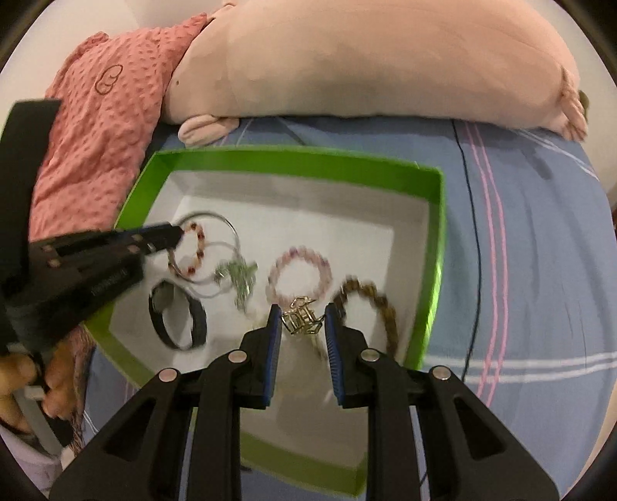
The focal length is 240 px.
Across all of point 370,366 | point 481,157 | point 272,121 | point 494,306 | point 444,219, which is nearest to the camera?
point 370,366

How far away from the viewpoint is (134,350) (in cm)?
17.9

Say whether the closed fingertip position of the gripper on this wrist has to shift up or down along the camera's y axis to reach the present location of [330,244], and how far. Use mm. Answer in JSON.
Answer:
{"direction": "up", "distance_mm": 43}

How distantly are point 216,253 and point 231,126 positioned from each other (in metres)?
0.192

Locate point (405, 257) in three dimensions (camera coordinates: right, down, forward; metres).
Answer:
(0.082, 0.005, 0.182)

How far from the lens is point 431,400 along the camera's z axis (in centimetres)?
5.6

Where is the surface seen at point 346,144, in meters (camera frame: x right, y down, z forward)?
(0.046, -0.117, 0.240)

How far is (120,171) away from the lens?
0.875ft

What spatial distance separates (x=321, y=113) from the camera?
242mm

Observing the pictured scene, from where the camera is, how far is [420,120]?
23.5cm

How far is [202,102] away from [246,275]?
24.7cm

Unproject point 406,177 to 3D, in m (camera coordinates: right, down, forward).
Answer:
(0.069, -0.050, 0.145)

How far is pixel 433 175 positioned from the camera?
0.433 feet

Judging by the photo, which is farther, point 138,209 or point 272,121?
point 272,121

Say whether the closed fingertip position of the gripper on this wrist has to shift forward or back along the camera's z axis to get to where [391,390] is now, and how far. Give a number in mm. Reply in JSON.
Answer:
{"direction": "back", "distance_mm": 70}

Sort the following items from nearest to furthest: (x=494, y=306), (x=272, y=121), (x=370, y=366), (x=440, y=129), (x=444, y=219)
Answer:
(x=370, y=366) → (x=444, y=219) → (x=494, y=306) → (x=440, y=129) → (x=272, y=121)

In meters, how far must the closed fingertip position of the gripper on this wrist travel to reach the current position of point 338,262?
0.077

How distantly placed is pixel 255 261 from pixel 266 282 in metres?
0.023

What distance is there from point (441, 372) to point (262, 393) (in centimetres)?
6.0

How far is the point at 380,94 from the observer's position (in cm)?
19.4

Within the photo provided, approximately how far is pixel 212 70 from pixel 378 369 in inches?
13.40

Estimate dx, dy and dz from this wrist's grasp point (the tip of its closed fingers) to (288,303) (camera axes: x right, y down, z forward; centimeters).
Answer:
(-1.5, 0.7, 6.3)

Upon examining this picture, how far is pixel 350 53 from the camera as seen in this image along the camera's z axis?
161 mm

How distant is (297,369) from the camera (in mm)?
170

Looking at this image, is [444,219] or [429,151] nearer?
[444,219]

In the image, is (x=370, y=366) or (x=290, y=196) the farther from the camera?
(x=290, y=196)

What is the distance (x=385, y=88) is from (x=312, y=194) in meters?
0.134
